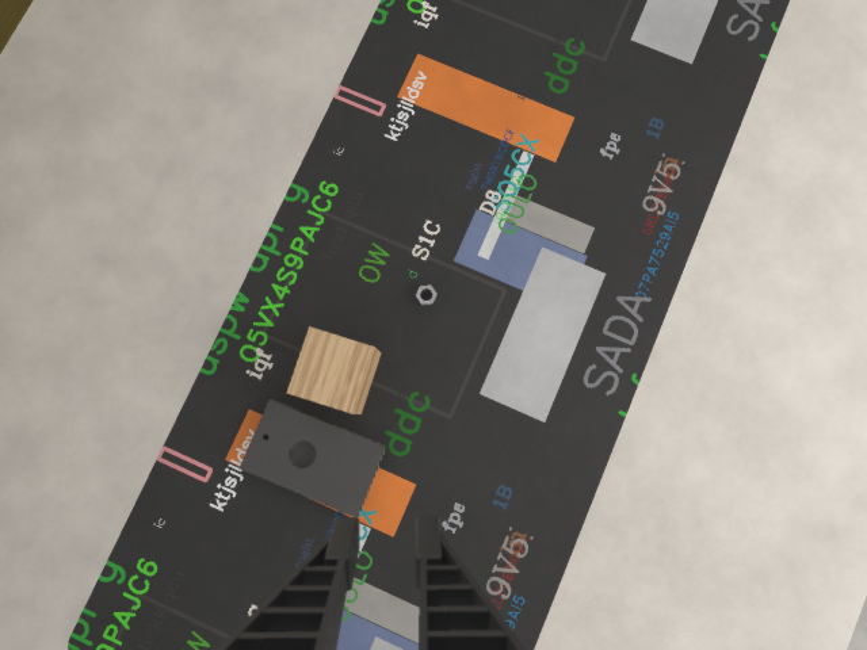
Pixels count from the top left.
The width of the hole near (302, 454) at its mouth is 18 mm.
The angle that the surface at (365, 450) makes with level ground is 0 deg.
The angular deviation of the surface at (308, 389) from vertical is 90 deg.
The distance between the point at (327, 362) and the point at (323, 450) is 65 mm.
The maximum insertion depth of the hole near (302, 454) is 6 mm.
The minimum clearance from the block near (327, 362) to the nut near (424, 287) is 43 mm.
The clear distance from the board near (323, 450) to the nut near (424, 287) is 97 mm.
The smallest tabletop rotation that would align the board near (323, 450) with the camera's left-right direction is 22 deg.
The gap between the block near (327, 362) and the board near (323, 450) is 10 mm.
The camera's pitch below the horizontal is 82 deg.
